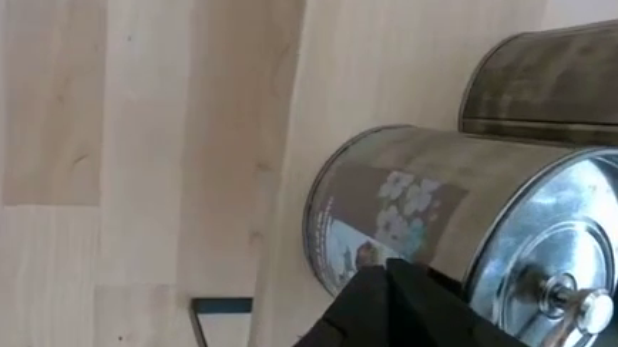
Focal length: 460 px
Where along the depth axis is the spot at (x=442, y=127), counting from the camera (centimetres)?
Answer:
18.3 cm
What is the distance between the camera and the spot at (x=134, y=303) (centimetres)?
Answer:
29.5 cm
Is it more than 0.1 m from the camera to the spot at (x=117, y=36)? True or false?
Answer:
true
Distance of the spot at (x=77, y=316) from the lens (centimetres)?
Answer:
28.5 cm
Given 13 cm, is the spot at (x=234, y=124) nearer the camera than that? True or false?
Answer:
false
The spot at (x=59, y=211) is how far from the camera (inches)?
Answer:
10.8 in
